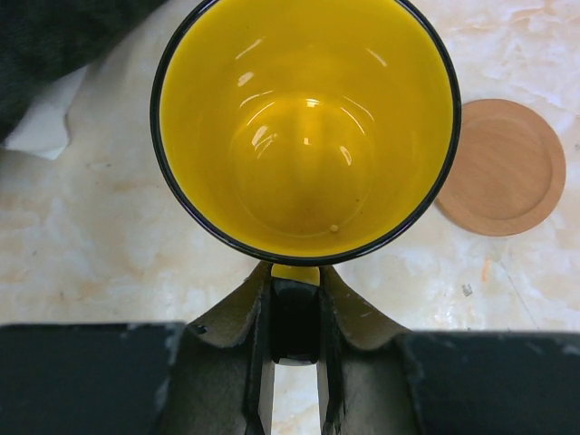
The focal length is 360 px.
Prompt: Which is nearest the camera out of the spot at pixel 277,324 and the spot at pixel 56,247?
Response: the spot at pixel 277,324

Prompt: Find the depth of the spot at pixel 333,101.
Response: 15.6 cm

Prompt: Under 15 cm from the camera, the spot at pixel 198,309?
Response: no

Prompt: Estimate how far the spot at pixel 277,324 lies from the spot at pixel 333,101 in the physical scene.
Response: 9.8 cm

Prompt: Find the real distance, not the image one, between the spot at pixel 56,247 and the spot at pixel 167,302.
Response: 8.5 cm

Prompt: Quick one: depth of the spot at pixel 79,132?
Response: 24.3 cm

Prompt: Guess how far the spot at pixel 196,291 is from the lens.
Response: 22.9 cm

